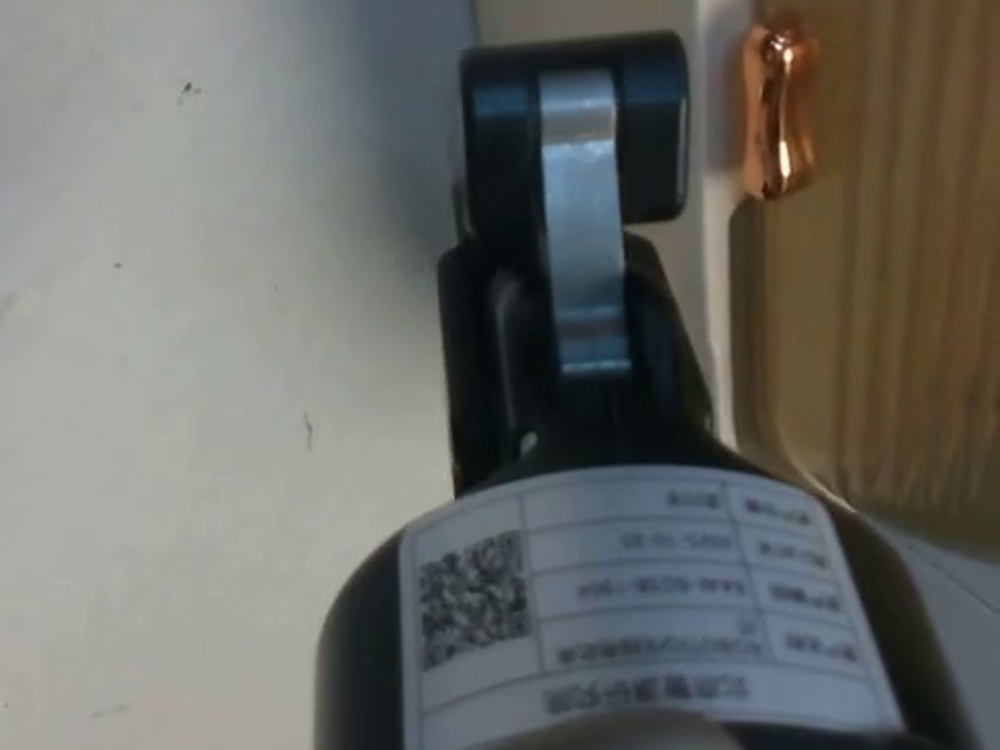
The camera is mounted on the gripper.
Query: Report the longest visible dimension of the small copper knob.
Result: 0.041 m.
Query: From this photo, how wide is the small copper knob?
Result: 0.014 m.
